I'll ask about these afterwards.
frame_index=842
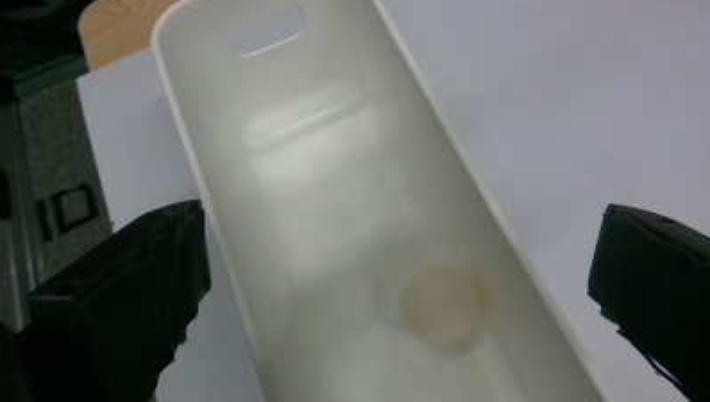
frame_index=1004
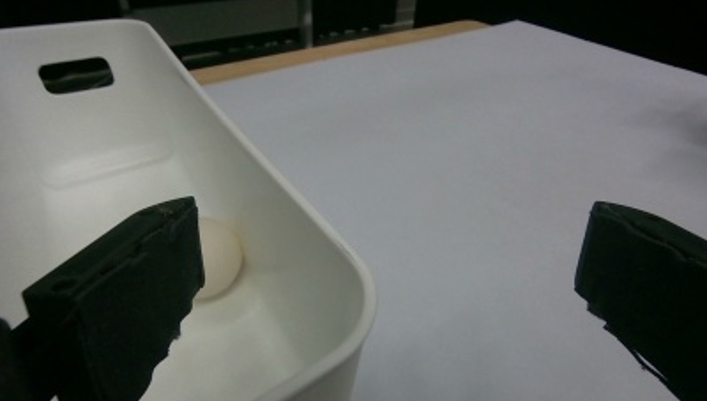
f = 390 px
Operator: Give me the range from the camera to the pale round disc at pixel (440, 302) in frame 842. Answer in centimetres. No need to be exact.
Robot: 21 centimetres.
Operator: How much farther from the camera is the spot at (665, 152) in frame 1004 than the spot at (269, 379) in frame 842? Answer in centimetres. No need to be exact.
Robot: 22 centimetres.
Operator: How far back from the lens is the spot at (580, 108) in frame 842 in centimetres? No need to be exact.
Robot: 24 centimetres.
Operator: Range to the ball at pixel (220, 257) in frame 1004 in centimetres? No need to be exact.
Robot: 19 centimetres.
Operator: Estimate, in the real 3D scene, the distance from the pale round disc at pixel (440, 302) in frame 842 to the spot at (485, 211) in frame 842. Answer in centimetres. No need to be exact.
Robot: 9 centimetres.
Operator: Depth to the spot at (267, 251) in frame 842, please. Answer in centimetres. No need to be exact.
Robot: 23 centimetres.
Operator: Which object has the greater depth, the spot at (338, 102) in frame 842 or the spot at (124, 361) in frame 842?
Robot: The spot at (338, 102) in frame 842.
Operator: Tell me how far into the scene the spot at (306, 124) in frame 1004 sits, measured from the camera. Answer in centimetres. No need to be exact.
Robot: 35 centimetres.
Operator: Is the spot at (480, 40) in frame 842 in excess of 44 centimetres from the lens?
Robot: No.
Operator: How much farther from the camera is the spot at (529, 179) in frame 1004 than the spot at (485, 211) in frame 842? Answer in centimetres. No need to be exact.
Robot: 16 centimetres.
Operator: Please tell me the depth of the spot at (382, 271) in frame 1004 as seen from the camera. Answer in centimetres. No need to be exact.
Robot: 22 centimetres.
